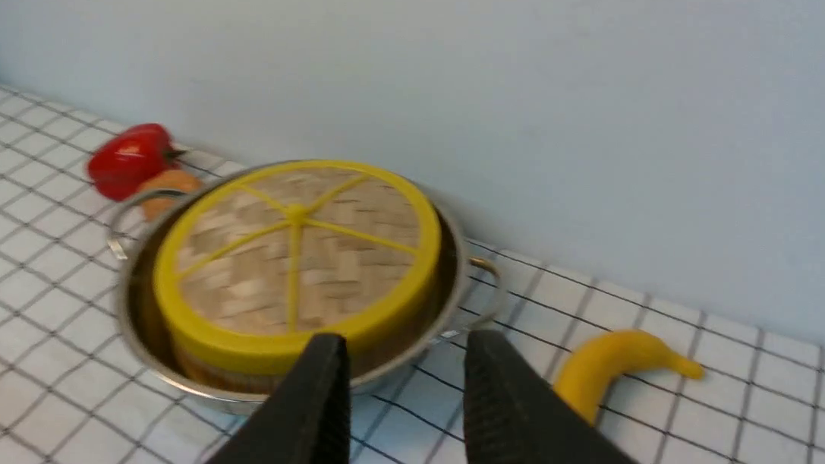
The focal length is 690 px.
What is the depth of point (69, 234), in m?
0.698
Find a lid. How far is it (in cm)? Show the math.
Pixel: (298, 254)
Opposite edges: (160, 308), (436, 215)
Apparent size = sqrt((436 - 160)**2 + (308 - 215)**2) = 291 px
True size ~ 22.2 cm
Depth = focal length * true size / apparent size = 690 * 22.2 / 291 = 52.6 cm
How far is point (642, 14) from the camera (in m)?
0.495
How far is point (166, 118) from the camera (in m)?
0.819
